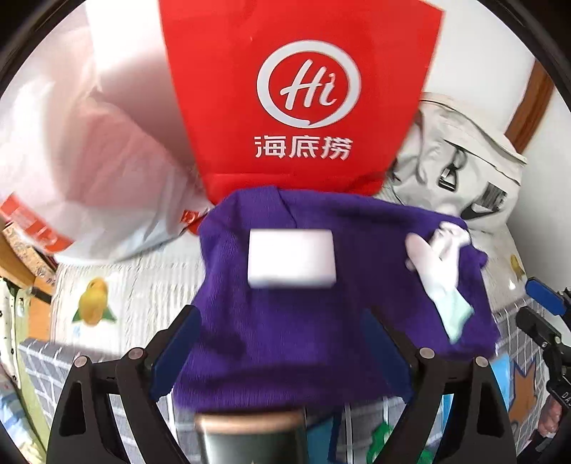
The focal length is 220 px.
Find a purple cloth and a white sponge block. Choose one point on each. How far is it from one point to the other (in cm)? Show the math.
Purple cloth: pixel (285, 339), depth ~ 19.3 cm
White sponge block: pixel (292, 259), depth ~ 19.9 cm
Offset in the image plane ~ 7.5 cm
Depth offset = 19.9 - 19.3 = 0.6 cm
Total distance = sqrt(offset in the image plane**2 + depth offset**2) = sqrt(7.5**2 + 0.6**2) = 7.5 cm
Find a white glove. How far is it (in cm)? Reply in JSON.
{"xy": [438, 263], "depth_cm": 19.1}
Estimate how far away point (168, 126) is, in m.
0.195
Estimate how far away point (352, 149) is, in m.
0.200
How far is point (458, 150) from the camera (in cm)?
19.7
